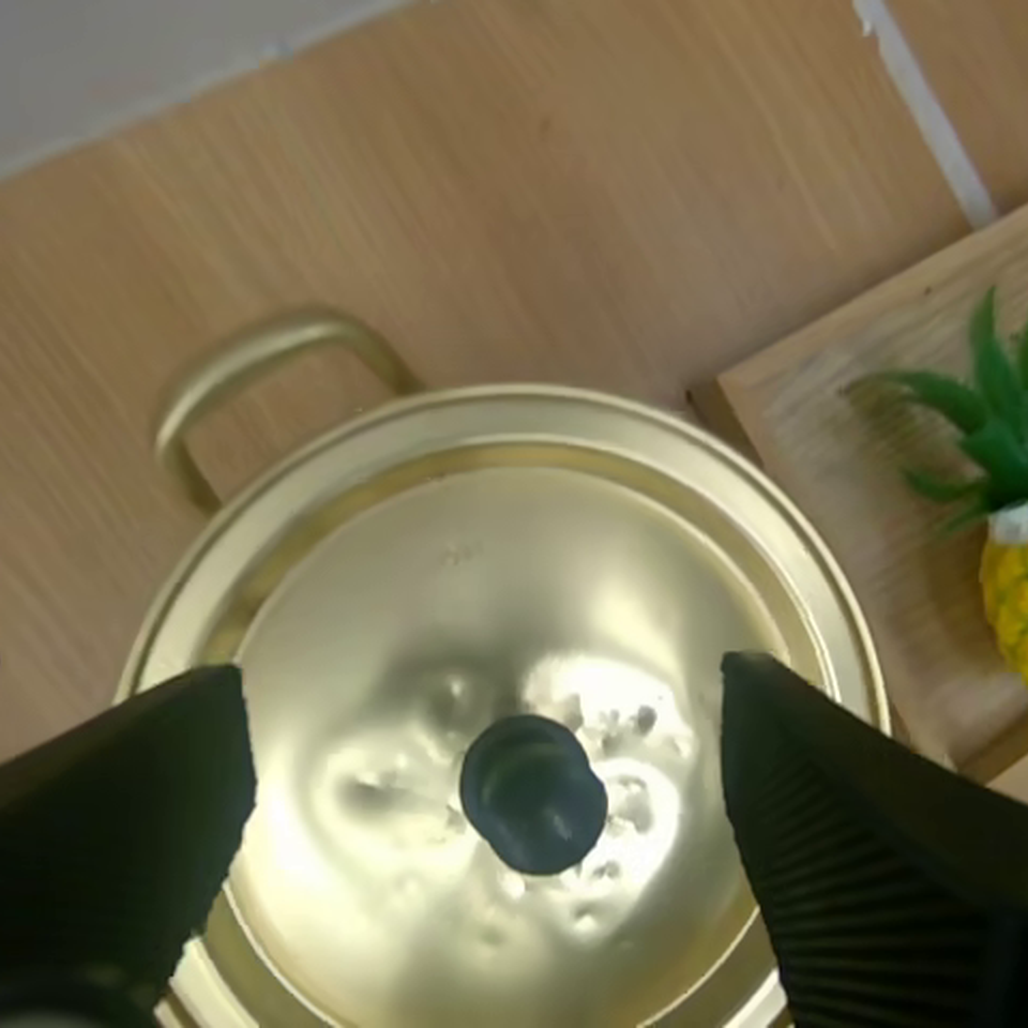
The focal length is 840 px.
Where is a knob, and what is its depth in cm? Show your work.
Pixel: (536, 795)
Edges: (482, 731), (587, 855)
Size in the image = sqrt((587 - 482)**2 + (855 - 731)**2) = 162 px
True size ~ 3.1 cm
Distance = focal length * true size / size in the image = 840 * 3.1 / 162 = 16.1 cm
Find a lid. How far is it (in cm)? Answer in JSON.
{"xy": [506, 667], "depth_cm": 17.8}
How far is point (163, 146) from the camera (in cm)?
23.8
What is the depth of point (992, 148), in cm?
29.6
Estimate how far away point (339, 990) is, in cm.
17.3
